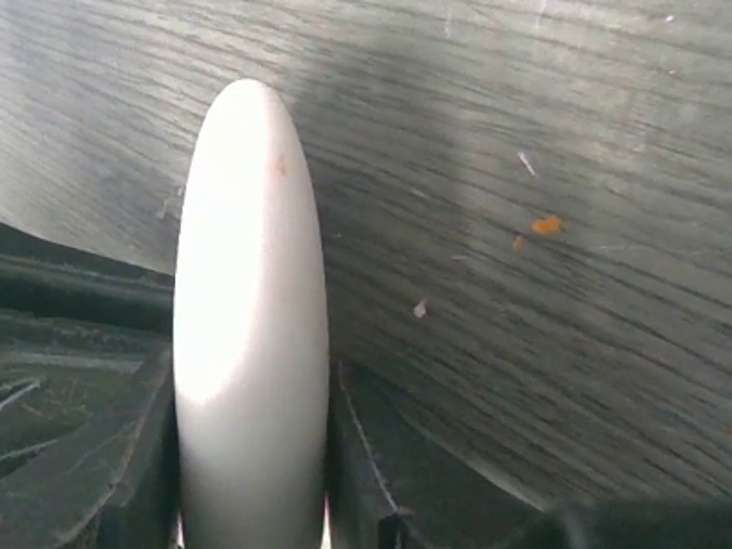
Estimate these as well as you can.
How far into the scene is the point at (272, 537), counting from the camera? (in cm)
The depth is 11.1 centimeters.
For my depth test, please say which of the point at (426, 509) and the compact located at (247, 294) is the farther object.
The compact located at (247, 294) is the farther one.
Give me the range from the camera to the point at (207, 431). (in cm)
10.6 centimeters or so.
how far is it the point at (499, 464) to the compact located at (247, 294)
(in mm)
Close to 52 millimeters.
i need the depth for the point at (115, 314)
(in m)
Maybe 0.163 meters.
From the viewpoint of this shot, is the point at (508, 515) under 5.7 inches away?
yes
